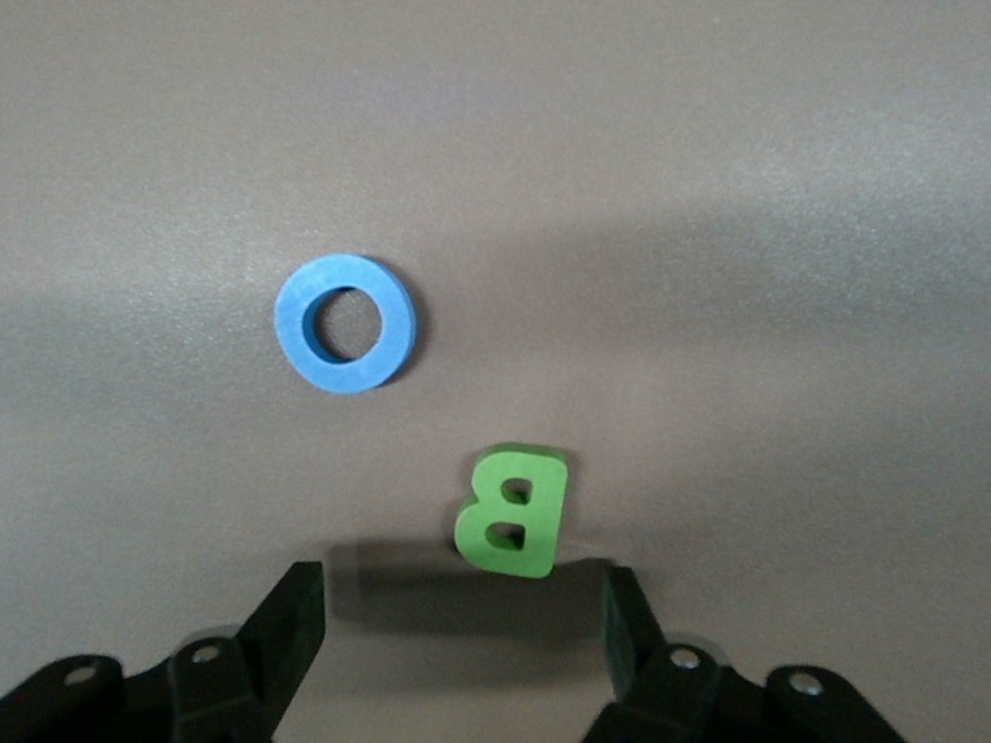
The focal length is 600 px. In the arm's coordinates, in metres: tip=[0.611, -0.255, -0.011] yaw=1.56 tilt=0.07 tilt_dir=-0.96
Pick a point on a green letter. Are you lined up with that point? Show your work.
Green letter: pixel (507, 525)
Where the gripper would land: (462, 605)
Error right in the picture ≈ 0.013 m
Error up in the picture ≈ 0.026 m
Picture right, in the arm's axes = (cos(yaw), sin(yaw)) = (cos(1.56), sin(1.56)) = (0.011, 1.000)
Picture up, in the arm's axes = (-sin(yaw), cos(yaw)) = (-1.000, 0.011)
Move = error right * picture right + error up * picture up = 0.013 * (0.011, 1.000) + 0.026 * (-1.000, 0.011) = (-0.026, 0.013) m
Target = tip + move = (0.611, -0.255) + (-0.026, 0.013) = (0.585, -0.242) m
Length of the move = sqrt((-0.026)^2 + 0.013^2) = 0.029 m
Lined up (within 0.02 m)? 0.029 >= 0.02, so no
